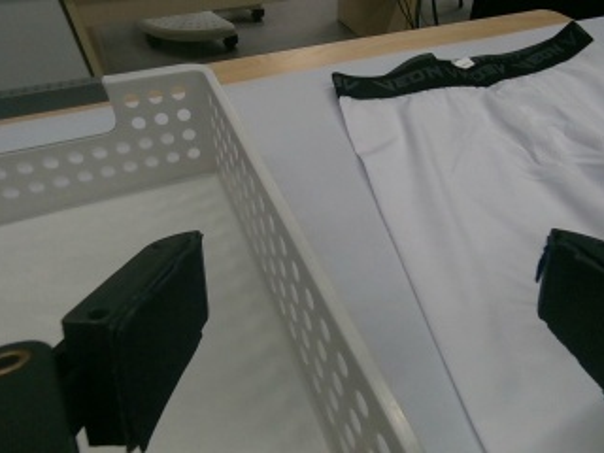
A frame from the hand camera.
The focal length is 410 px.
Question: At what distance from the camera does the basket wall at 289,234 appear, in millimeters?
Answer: 171 millimeters or so.

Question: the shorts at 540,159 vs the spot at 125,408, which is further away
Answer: The shorts at 540,159, by depth.

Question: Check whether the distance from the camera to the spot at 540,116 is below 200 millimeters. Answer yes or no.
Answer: No

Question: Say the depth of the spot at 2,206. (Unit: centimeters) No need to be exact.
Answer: Somewhere near 28 centimeters.

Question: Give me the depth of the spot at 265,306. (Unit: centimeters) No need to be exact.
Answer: I'd estimate 24 centimeters.

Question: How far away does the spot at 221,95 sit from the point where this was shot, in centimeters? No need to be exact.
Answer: Its depth is about 25 centimeters.

